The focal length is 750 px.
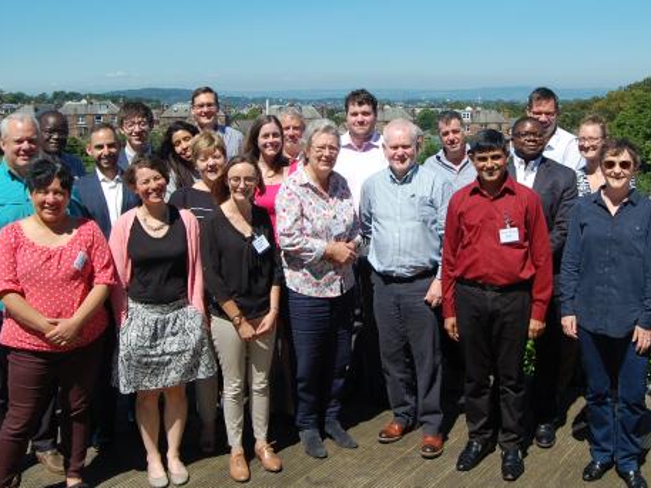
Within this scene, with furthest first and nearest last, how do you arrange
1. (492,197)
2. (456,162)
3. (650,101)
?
(650,101)
(456,162)
(492,197)

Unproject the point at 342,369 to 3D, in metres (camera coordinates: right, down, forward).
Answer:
(0.10, 0.70, 4.18)

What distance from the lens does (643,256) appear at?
343 centimetres

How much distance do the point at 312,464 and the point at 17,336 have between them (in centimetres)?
160

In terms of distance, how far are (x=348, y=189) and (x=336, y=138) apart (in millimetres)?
300

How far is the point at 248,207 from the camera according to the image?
378cm

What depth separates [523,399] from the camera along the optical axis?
12.5ft

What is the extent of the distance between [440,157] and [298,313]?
128 centimetres

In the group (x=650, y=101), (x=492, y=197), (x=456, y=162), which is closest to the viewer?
(x=492, y=197)

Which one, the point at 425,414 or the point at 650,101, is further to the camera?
the point at 650,101

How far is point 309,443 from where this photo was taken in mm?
4113

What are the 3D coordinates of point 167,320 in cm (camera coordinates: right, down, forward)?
(-76, 37, 365)

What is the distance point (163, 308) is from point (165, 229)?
0.38m

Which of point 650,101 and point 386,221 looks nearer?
point 386,221

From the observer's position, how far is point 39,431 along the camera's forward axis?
4.02 metres

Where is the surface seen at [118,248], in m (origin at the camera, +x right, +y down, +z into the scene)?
(-0.98, 0.02, 3.63)

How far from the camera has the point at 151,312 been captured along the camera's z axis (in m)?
3.64

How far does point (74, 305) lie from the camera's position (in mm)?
3450

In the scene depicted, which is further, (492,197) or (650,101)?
(650,101)

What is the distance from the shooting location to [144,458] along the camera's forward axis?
4.11 metres

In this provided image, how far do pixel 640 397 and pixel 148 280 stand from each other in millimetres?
2434

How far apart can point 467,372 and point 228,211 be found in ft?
4.85

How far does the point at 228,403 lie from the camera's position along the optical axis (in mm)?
3927
